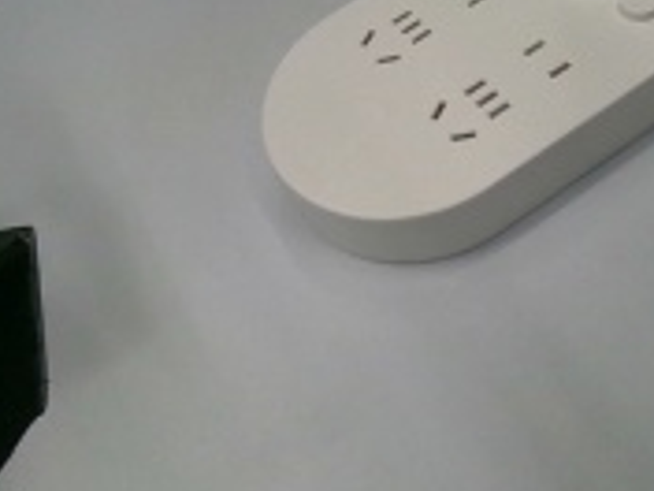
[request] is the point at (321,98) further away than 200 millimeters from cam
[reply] Yes.
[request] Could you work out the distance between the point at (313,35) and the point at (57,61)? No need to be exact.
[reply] Around 145 millimeters.
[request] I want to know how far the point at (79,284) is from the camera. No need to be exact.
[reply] Around 305 millimeters.
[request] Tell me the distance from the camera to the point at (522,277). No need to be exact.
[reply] Around 256 millimeters.
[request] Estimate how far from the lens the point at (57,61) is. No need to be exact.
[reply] Around 373 millimeters.
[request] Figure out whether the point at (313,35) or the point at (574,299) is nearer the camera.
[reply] The point at (574,299).
